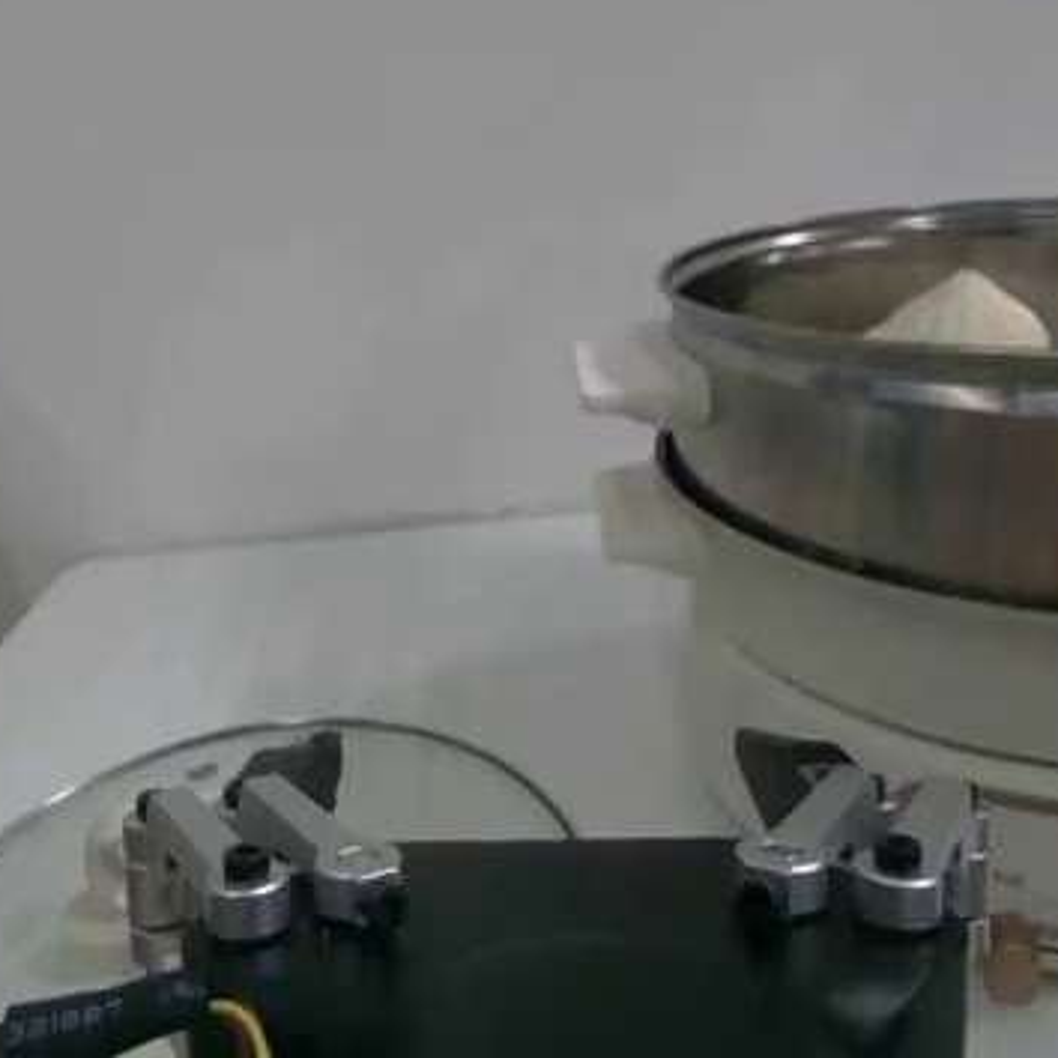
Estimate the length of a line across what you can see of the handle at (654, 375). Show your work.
Actual size ~ 4.9 cm
Edge pixels: (578, 375), (706, 375)
Size in pixels = 706 - 578 = 128 px
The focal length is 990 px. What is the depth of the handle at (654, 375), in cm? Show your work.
Depth = focal length * actual size / size in pixels = 990 * 4.9 / 128 = 37.9 cm
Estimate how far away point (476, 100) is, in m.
0.623
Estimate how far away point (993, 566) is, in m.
0.276
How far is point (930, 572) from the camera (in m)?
0.287
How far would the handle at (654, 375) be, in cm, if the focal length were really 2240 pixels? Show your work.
Depth = focal length * actual size / size in pixels = 2240 * 4.9 / 128 = 85.8 cm
